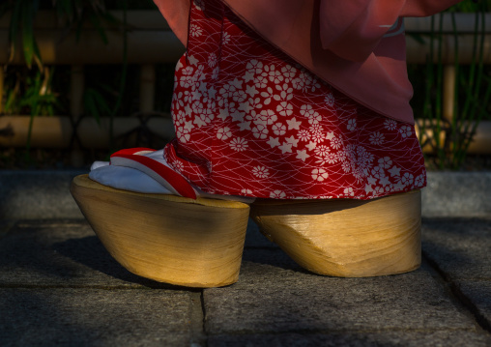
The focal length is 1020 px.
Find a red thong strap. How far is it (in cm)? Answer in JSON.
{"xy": [154, 170], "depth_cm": 127.7}
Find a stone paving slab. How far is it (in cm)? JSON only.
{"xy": [328, 302], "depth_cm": 124.6}
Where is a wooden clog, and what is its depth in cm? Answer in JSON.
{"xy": [167, 233], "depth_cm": 127.1}
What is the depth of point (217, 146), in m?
1.275
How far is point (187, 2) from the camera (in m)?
1.305
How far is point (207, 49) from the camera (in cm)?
128.3
